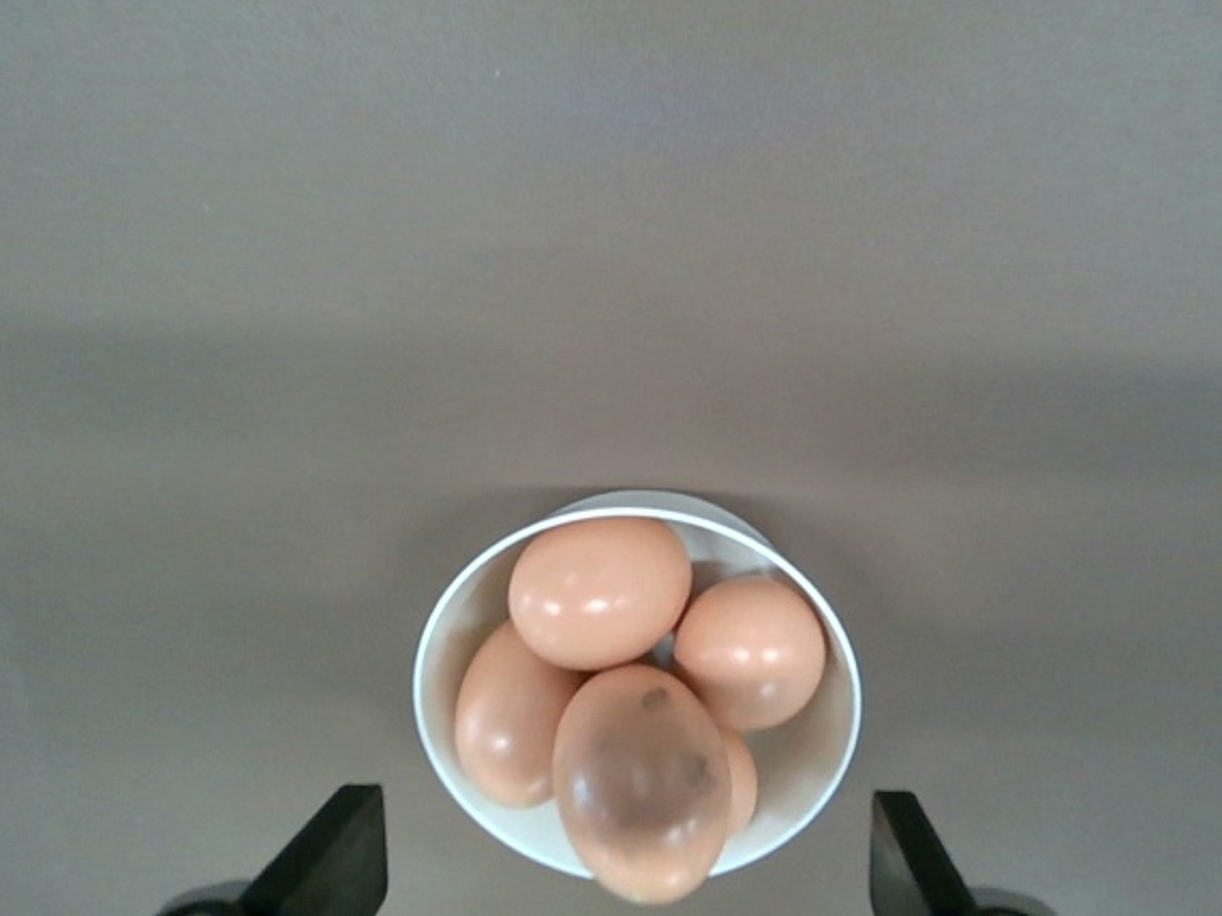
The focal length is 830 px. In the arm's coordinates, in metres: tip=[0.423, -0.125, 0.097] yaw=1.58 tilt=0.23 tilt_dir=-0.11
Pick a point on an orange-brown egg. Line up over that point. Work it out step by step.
Orange-brown egg: pixel (596, 587)
Going straight down, the gripper lands at: (646, 710)
Error right in the picture ≈ -0.013 m
Error up in the picture ≈ 0.024 m
Picture right, in the arm's axes = (cos(yaw), sin(yaw)) = (cos(1.58), sin(1.58)) = (-0.009, 1.000)
Picture up, in the arm's axes = (-sin(yaw), cos(yaw)) = (-1.000, -0.009)
Move = error right × picture right + error up × picture up = -0.013 × (-0.009, 1.000) + 0.024 × (-1.000, -0.009) = (-0.024, -0.013) m
New position = tip + move = (0.423, -0.125) + (-0.024, -0.013) = (0.399, -0.138) m
Distance to move = √((-0.024)² + (-0.013)²) = 0.027 m
Lined up already (within 0.02 m)? 0.027 ≥ 0.02, so no
